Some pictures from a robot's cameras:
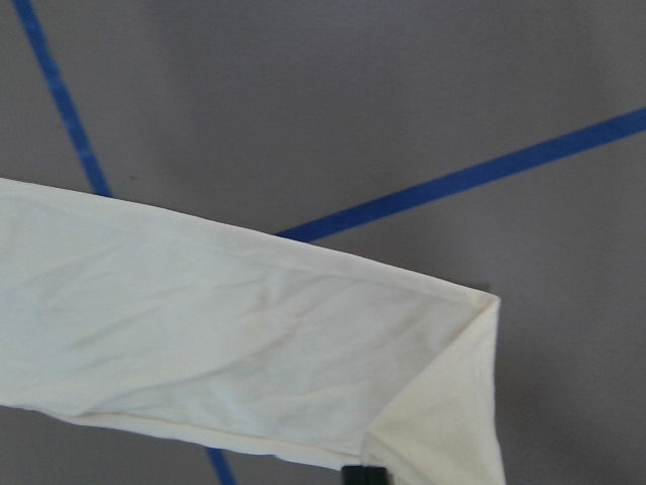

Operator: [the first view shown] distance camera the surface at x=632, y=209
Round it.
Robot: About 0.22 m.
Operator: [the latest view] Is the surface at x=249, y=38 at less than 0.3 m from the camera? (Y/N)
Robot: Y.
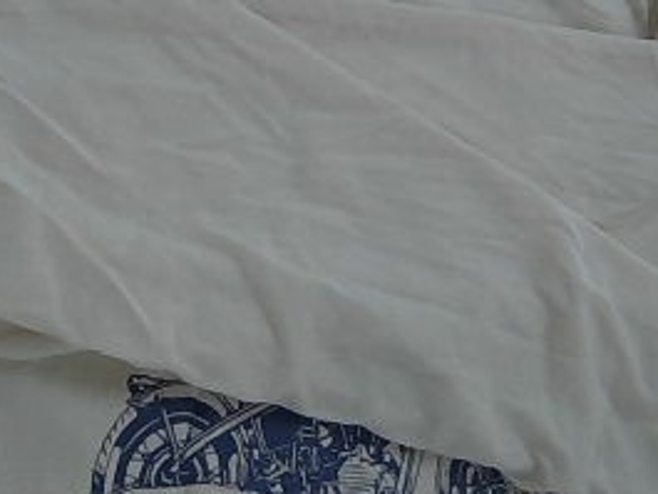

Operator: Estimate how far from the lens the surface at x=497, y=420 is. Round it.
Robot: About 0.39 m.
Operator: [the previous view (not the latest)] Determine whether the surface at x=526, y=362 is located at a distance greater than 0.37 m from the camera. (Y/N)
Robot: N.
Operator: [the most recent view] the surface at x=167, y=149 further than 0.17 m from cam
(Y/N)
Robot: Y.
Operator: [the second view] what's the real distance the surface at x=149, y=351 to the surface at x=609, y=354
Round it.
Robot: About 0.18 m.
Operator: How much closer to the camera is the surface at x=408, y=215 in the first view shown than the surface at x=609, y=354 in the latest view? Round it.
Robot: 0.18 m.
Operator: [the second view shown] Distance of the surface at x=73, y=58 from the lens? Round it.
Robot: About 0.34 m.
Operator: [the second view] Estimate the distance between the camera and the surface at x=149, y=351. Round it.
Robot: About 0.32 m.
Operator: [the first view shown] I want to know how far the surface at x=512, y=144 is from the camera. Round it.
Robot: About 0.23 m.
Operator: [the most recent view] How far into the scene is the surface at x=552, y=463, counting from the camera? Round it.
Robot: About 0.41 m.
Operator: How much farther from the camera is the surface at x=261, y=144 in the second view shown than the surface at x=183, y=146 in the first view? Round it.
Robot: 0.11 m.
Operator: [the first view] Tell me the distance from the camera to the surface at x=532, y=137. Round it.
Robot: About 0.22 m.
